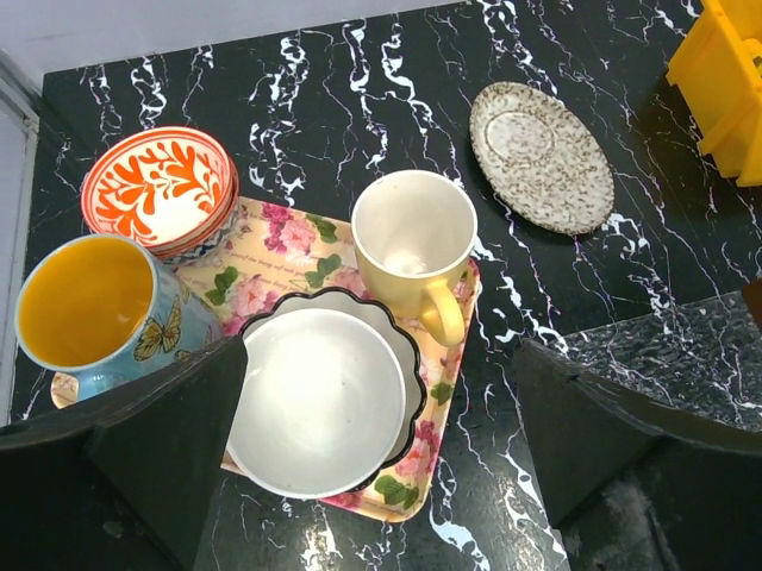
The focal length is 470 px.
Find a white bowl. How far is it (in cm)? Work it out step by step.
Location: (316, 399)
Endpoints: (312, 497), (343, 291)
Size in the image = sqrt((343 - 312)**2 + (497 - 291)**2) = 208 px
True size ~ 13.7 cm
Depth = focal length * true size / size in the image = 470 * 13.7 / 208 = 31.0 cm
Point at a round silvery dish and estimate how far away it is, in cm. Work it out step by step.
Location: (542, 155)
Endpoints: (477, 96), (602, 222)
Size in the image = sqrt((602 - 477)**2 + (222 - 96)**2) = 177 px
True size ~ 17.0 cm
Depth = focal length * true size / size in the image = 470 * 17.0 / 177 = 45.1 cm
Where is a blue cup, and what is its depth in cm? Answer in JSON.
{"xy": [88, 309], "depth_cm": 31.4}
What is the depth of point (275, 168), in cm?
44.7
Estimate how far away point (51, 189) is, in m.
0.45
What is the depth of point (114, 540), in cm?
7.8
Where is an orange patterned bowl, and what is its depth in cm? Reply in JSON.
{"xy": [155, 190], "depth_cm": 39.7}
